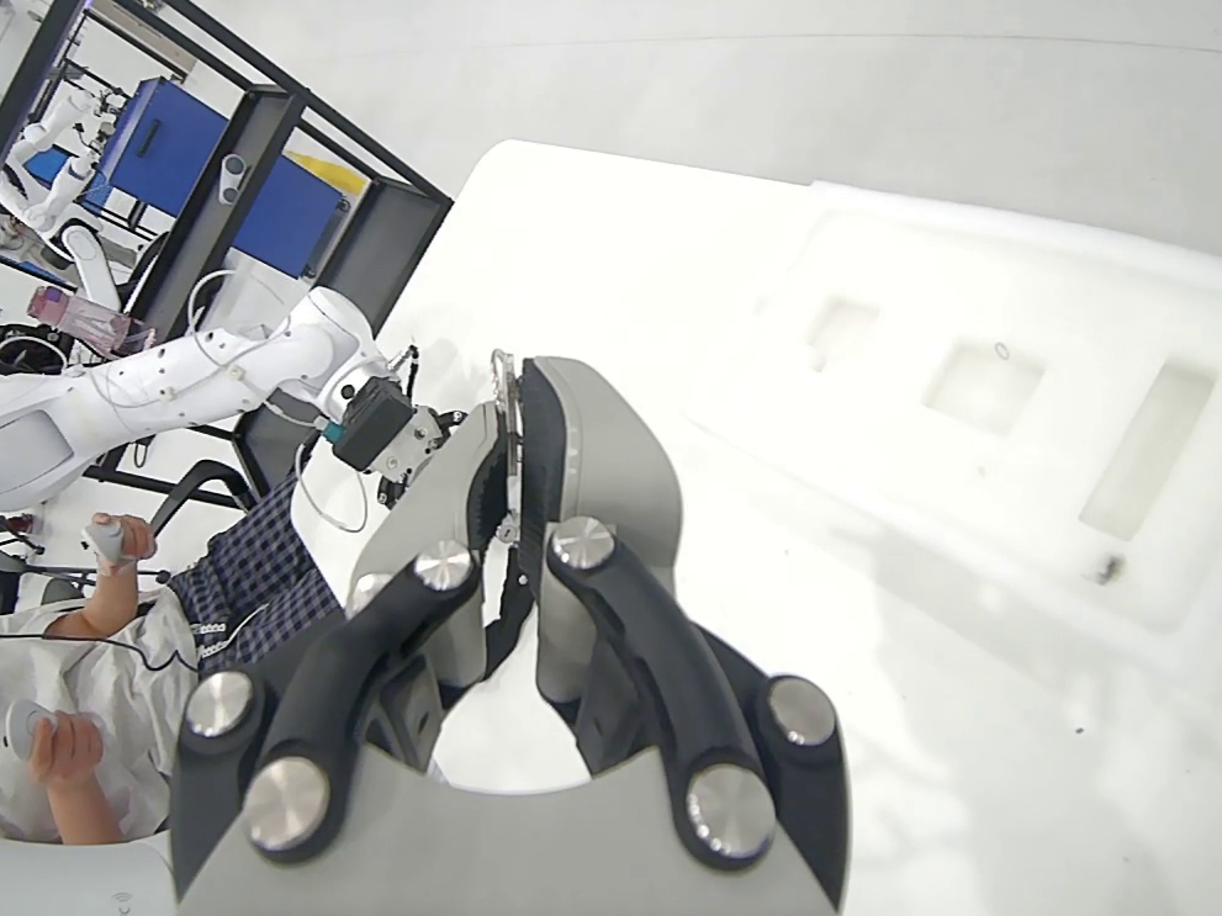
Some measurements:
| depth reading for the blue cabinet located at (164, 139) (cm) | 191.4 |
